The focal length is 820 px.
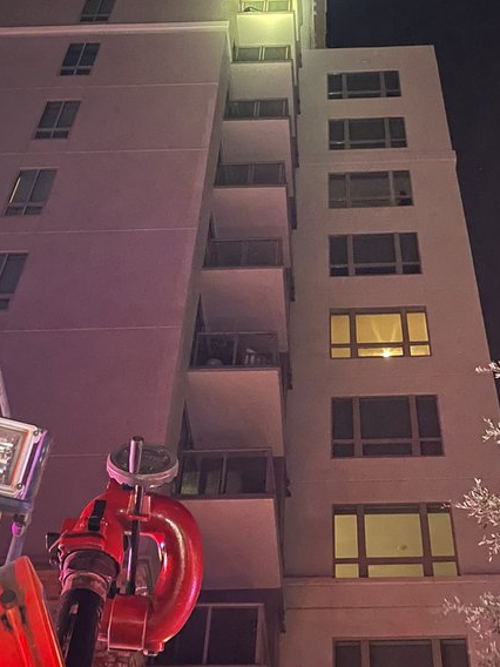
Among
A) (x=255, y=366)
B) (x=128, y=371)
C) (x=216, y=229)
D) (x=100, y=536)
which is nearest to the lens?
(x=100, y=536)

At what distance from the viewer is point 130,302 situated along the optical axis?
17.3m

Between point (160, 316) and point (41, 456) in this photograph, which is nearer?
point (41, 456)

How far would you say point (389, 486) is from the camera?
19.6 metres

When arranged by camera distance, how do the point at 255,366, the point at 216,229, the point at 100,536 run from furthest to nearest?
the point at 216,229
the point at 255,366
the point at 100,536

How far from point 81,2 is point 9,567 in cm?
2558

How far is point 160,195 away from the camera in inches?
772

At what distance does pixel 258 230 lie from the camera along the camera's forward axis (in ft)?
80.9

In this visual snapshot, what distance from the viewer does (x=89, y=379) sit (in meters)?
15.7

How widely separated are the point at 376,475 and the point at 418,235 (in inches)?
350

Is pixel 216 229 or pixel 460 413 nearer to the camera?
pixel 460 413

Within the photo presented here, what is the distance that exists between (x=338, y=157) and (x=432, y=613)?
1650cm

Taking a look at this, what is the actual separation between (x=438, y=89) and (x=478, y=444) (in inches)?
625

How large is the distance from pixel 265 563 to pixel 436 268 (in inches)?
445

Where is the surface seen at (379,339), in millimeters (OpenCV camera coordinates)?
(3684, 157, 23155)

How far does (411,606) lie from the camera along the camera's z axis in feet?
56.9

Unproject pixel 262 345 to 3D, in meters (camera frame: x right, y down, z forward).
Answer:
(0.33, 0.27, 20.60)

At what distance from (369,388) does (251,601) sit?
7.09 m

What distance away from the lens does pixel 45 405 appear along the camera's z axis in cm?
1535

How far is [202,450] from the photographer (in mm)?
19230

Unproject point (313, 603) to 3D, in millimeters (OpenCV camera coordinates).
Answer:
(1364, 5531, 17610)

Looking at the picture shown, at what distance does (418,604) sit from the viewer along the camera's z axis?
57.0ft

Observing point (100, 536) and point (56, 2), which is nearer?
point (100, 536)
